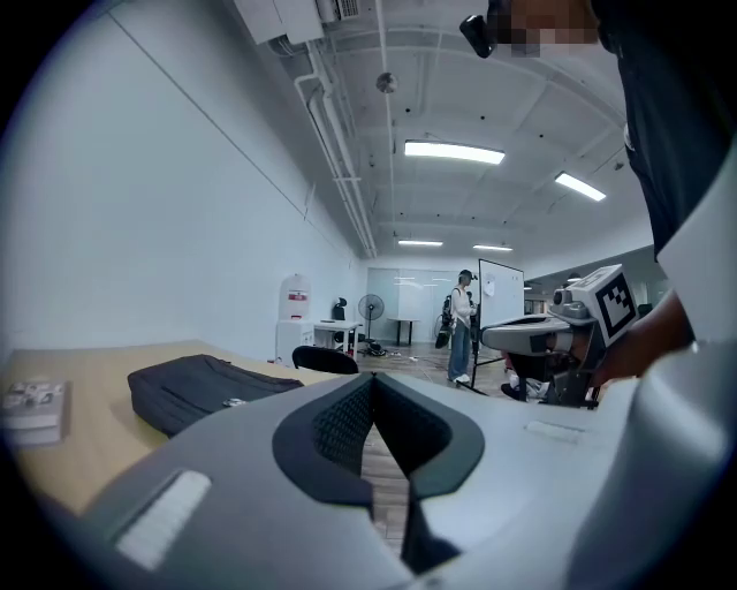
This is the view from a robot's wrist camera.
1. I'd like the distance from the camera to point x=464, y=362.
I'd say 208.8 cm.
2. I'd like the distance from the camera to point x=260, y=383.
I'd say 40.6 cm.
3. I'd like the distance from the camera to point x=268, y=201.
I'd say 125.5 cm.
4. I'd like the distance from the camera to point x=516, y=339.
I'd say 14.3 cm.
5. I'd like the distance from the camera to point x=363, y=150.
I'd say 221.6 cm.
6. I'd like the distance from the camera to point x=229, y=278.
I'd say 97.9 cm.
